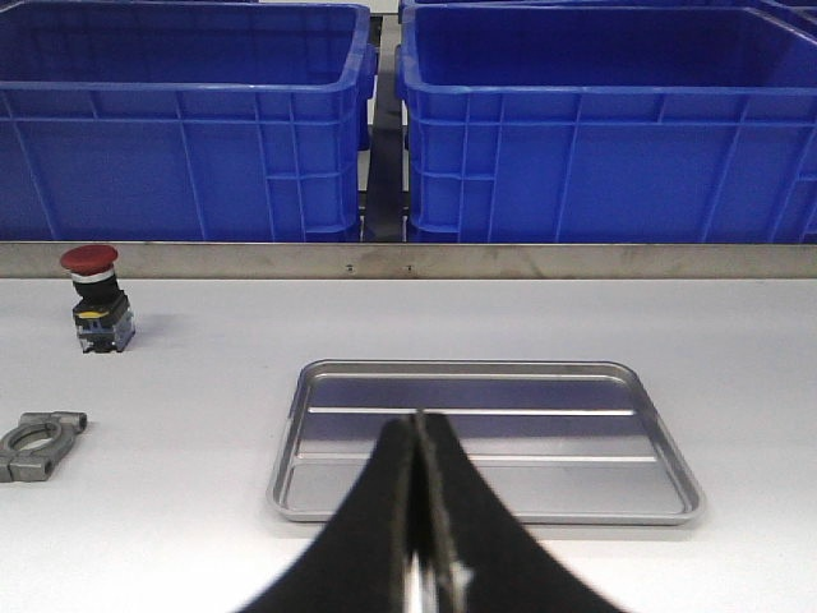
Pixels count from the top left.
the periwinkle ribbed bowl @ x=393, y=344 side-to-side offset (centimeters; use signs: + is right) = Not in this picture
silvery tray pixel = x=484, y=442
